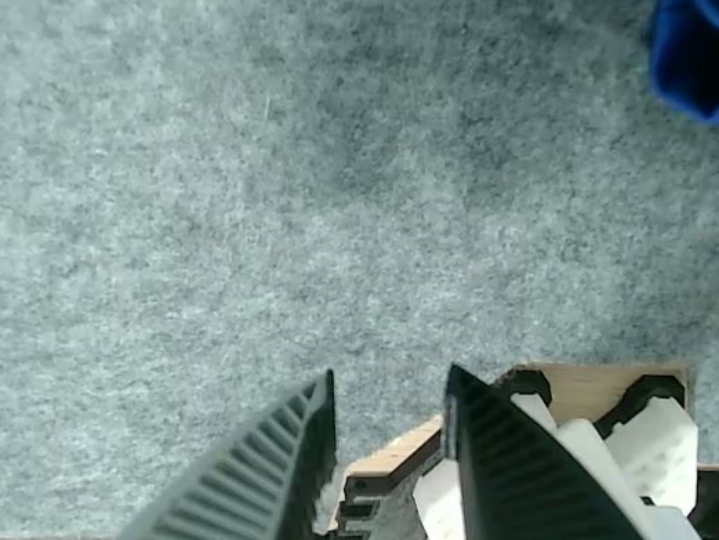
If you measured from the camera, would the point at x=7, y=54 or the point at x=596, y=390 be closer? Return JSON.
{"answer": "point at x=7, y=54"}
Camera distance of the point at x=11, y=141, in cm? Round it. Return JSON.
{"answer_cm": 14}
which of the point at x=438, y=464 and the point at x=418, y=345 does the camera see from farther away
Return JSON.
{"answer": "point at x=438, y=464"}
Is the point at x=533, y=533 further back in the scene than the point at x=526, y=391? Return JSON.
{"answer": false}
